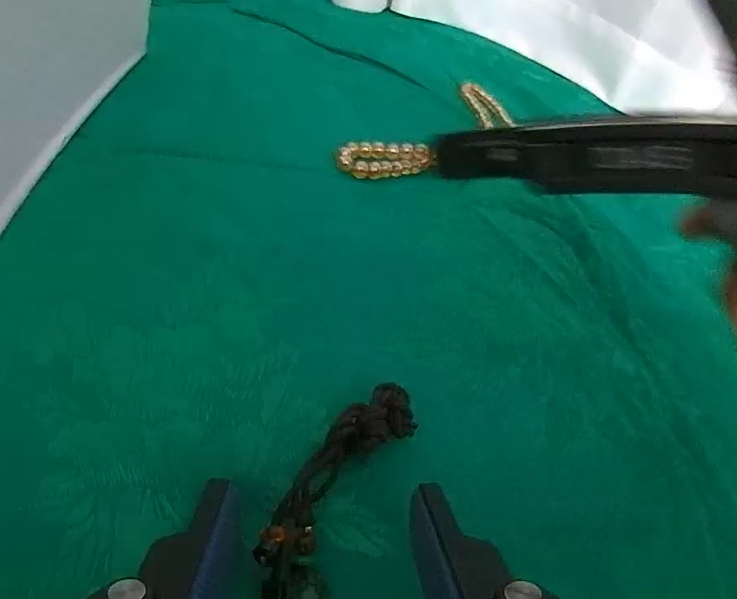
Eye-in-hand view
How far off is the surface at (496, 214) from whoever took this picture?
From where the picture was taken, the surface at (496, 214) is about 24.1 cm away.
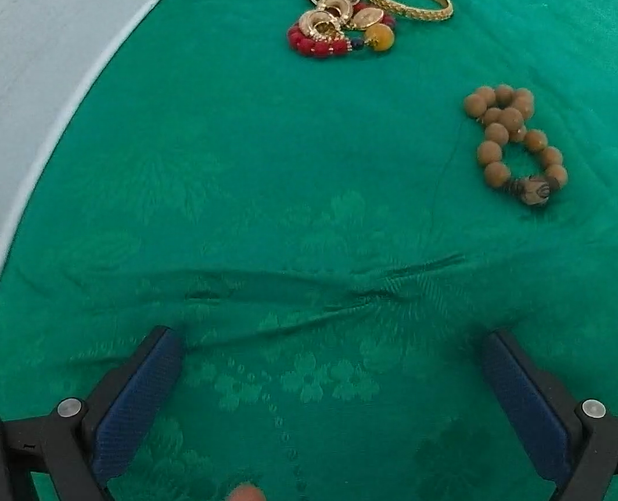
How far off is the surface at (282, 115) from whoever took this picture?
From where the picture was taken, the surface at (282, 115) is about 15.9 cm away.
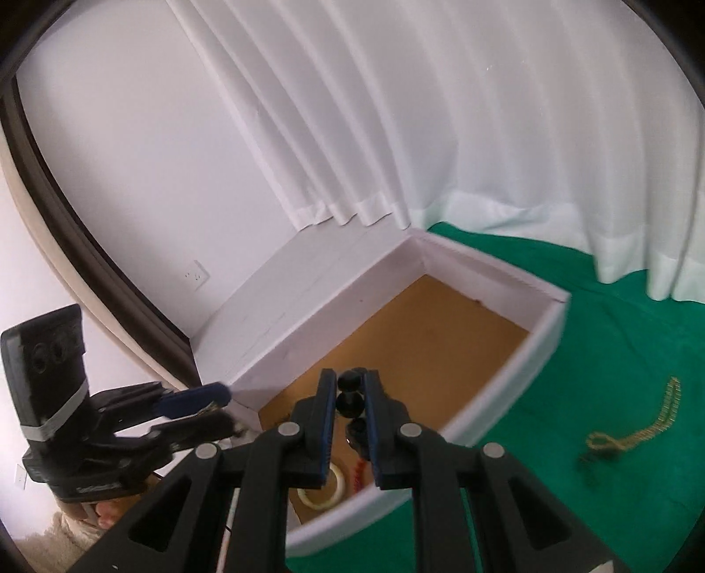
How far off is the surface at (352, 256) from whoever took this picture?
From where the picture was taken, the surface at (352, 256) is about 74.0 cm away.
